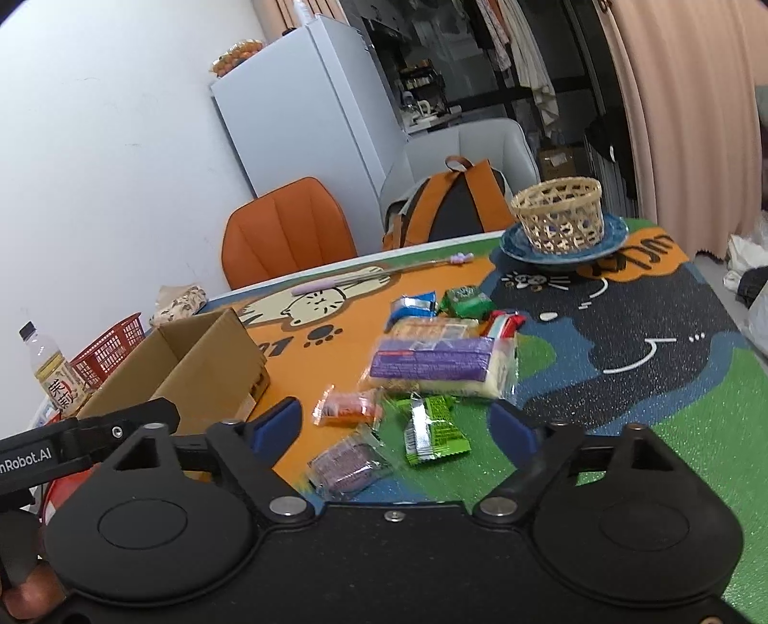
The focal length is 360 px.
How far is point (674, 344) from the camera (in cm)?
22.7
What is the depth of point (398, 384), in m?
0.293
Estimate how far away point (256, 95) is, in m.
1.065
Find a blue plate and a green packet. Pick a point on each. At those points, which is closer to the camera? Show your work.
Blue plate: at (516, 243), depth ≈ 41.8 cm
Green packet: at (468, 302), depth ≈ 33.9 cm
Compare the depths: 33.9 < 41.8
Closer to the camera: green packet
